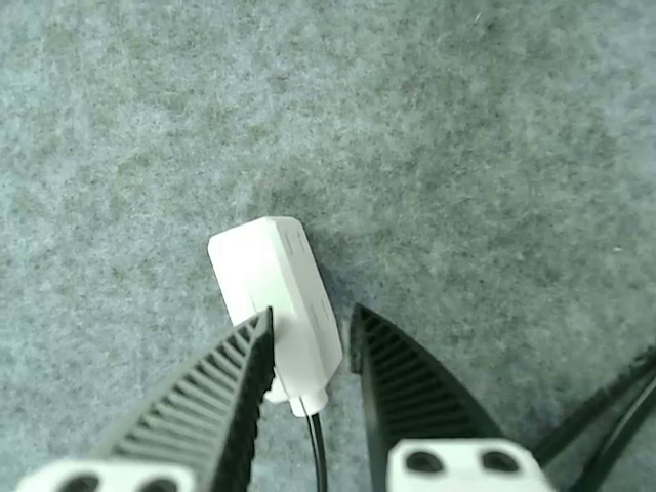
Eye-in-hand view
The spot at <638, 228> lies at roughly 0.14 m from the camera.
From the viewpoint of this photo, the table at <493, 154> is 0.15 m away.
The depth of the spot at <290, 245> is 0.14 m.
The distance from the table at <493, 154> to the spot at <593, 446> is 0.10 m.
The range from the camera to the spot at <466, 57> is 0.15 m.
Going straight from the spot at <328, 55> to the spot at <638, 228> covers 0.11 m.
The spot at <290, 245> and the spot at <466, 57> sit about 0.08 m from each other.
